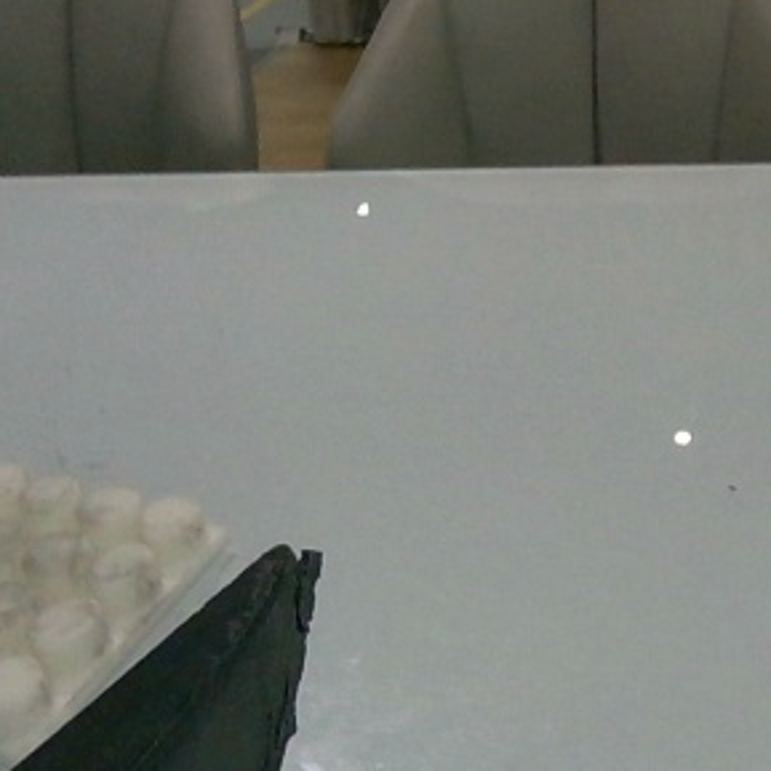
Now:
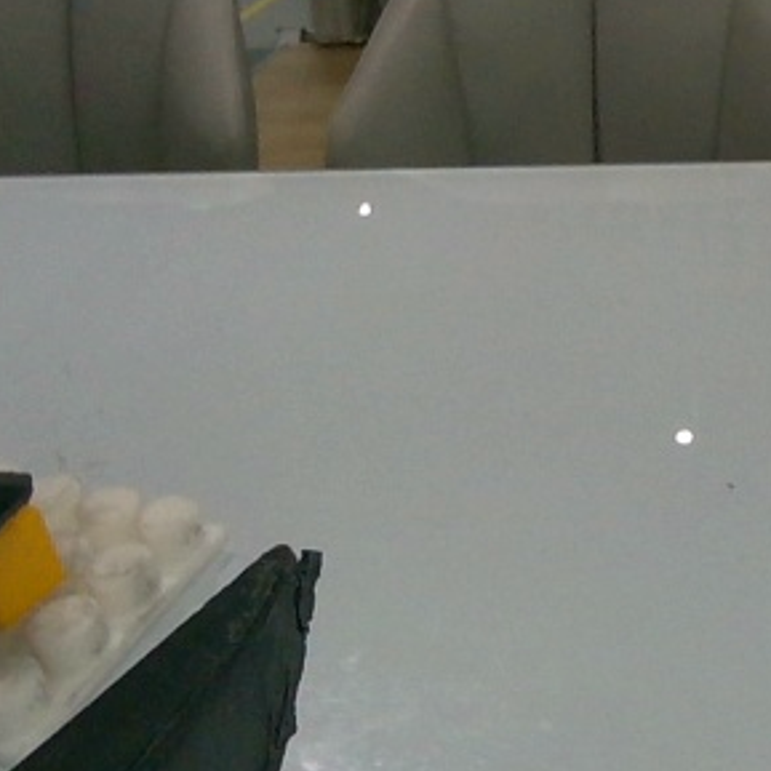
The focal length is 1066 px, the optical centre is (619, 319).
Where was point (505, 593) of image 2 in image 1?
[506, 595]
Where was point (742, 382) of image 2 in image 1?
[743, 384]
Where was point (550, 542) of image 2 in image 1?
[551, 544]
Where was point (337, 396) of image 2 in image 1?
[337, 397]
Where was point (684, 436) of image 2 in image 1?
[683, 438]
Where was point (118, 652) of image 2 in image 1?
[119, 653]
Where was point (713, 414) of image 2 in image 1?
[713, 416]
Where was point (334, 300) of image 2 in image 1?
[335, 300]
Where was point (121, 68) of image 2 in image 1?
[121, 68]
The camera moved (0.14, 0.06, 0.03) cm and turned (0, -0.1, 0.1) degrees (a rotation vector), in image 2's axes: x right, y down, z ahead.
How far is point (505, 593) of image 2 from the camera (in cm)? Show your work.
In image 1: (506, 595)
Lens distortion: small
With the camera's turn undone = (506, 595) rotated by (0, 0.1, -0.1) degrees = (508, 595)
Parallax in x = 508 − 505 = 3 px, too small to triangulate
Estimated depth ≈ 46.3 cm
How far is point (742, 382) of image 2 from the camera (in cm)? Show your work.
In image 1: (743, 384)
Lens distortion: small
With the camera's turn undone = (743, 384) rotated by (0, 0.1, -0.1) degrees = (745, 384)
Parallax in x = 745 − 742 = 3 px, too small to triangulate
Estimated depth ≈ 60.7 cm
